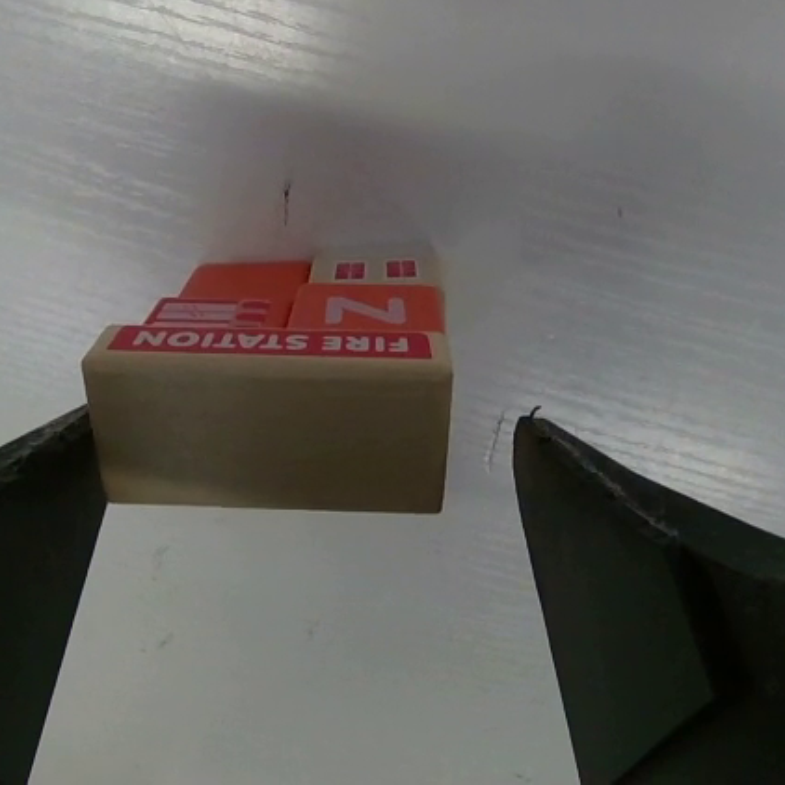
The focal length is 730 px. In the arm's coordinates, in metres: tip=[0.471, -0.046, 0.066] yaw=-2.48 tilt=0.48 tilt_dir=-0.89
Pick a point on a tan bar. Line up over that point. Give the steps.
Tan bar: pixel (270, 432)
Spot straight below the gripper: (310, 427)
Error right in the picture ≈ -0.005 m
Error up in the picture ≈ 0.014 m
Picture right, in the arm's axes = (cos(yaw), sin(yaw)) = (cos(-2.48), sin(-2.48)) = (-0.789, -0.614)
Picture up, in the arm's axes = (-sin(yaw), cos(yaw)) = (0.614, -0.789)
Move = error right * picture right + error up * picture up = -0.005 * (-0.789, -0.614) + 0.014 * (0.614, -0.789) = (0.013, -0.008) m
Goal = tip + move = (0.471, -0.046) + (0.013, -0.008) = (0.484, -0.054) m
Distance to move = sqrt(0.013^2 + (-0.008)^2) = 0.015 m
Lined up already (within 0.02 m)? 0.015 < 0.02, so yes
